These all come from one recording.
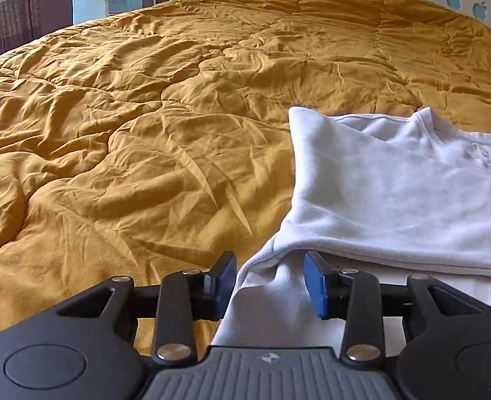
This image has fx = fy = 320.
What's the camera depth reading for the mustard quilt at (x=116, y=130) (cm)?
roughly 30.0 centimeters
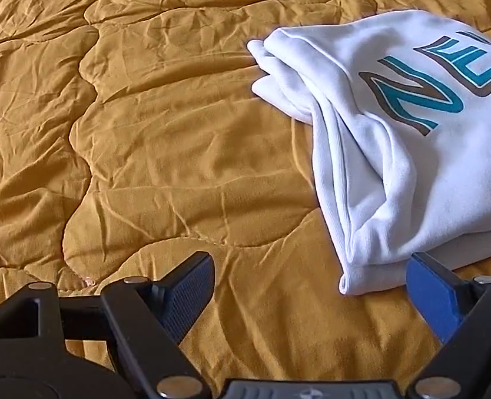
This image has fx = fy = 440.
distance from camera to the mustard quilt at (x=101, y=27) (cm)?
roughly 46.9 centimeters
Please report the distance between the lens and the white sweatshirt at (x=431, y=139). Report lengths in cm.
roughly 28.6 centimeters
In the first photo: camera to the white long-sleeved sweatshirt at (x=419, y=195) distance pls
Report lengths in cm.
roughly 25.5 centimeters
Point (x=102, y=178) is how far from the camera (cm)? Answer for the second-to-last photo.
roughly 23.0 centimeters
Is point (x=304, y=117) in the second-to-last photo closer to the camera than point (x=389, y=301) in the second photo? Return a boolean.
false
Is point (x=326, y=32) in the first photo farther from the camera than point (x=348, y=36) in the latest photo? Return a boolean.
true
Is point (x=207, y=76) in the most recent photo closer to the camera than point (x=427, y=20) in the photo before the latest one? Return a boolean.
true
